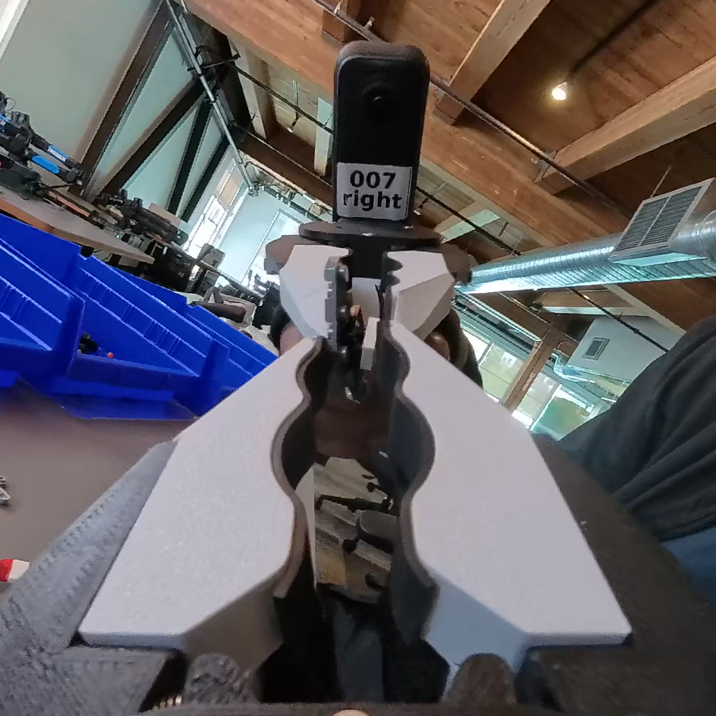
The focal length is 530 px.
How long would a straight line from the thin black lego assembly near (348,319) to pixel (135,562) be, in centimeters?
around 9cm
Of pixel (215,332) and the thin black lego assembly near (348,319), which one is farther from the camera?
pixel (215,332)
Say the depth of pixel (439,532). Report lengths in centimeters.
around 8cm
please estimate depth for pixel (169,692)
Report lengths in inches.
around 2in
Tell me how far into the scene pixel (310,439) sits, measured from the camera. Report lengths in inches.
around 4in
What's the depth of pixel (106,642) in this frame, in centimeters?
around 6cm
